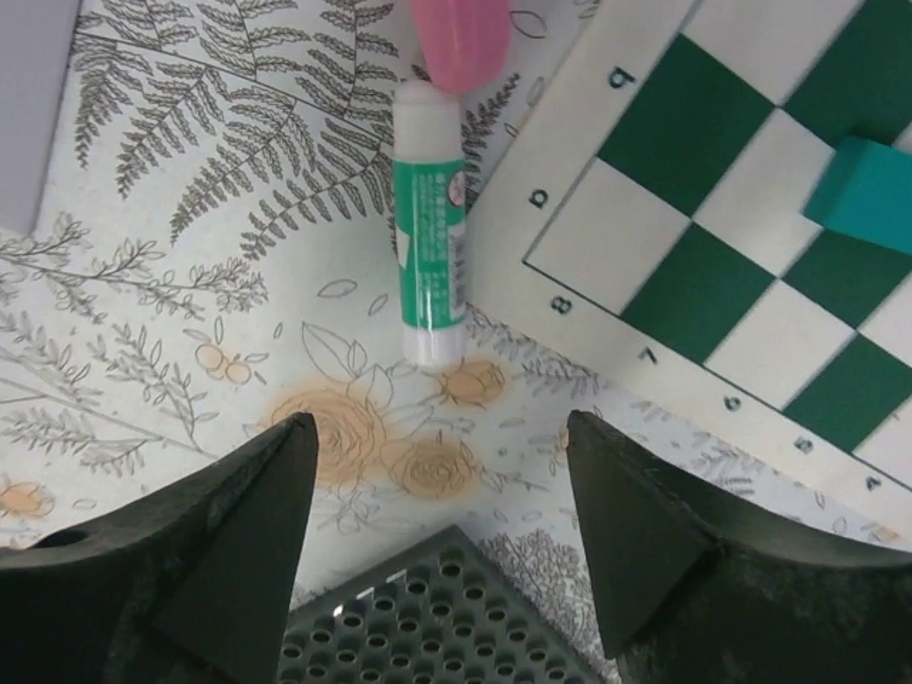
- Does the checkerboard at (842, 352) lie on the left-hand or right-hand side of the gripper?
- Right.
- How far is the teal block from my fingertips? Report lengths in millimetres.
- 143 millimetres.
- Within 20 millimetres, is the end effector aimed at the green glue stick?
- No.
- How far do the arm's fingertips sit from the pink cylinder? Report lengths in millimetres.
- 91 millimetres.
